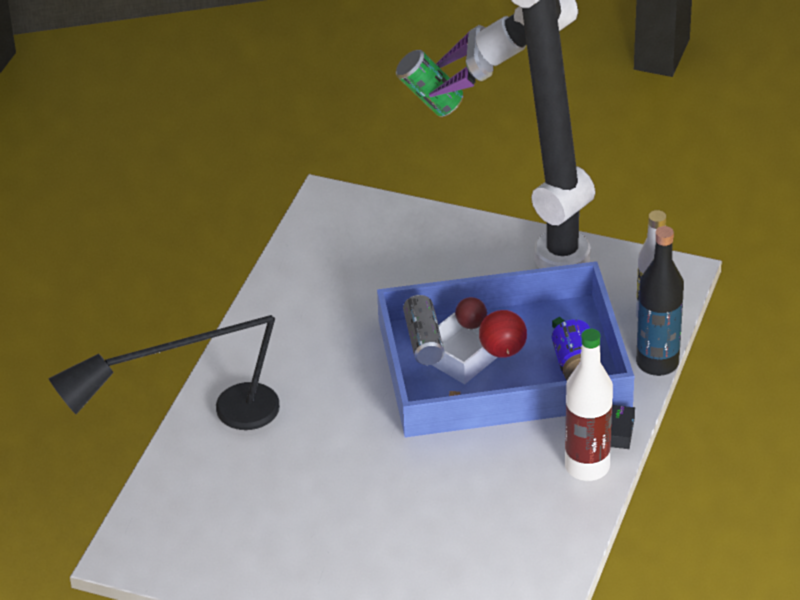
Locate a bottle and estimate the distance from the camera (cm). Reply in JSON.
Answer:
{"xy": [588, 413], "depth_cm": 422.0}

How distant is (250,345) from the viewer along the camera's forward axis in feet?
15.07

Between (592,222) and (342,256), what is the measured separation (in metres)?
1.59

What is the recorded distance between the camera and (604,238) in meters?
4.78

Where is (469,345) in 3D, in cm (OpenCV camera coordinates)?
(12.3, 8.1, 457.0)

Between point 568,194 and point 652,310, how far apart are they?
0.31m

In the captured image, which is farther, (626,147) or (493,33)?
(626,147)

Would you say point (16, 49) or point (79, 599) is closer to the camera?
point (79, 599)

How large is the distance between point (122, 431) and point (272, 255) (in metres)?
1.13

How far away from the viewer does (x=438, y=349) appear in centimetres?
444.0

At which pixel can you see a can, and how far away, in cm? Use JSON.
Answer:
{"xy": [427, 82], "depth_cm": 469.6}

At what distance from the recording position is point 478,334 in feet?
15.05

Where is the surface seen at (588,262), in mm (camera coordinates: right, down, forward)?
(338, -67, 4619)

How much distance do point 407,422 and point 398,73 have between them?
0.70 m

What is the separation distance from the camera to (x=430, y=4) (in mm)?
6915

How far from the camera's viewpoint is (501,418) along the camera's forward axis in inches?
174.03

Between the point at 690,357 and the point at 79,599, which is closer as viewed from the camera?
the point at 79,599

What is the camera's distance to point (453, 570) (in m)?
4.19

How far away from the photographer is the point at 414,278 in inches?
185.56
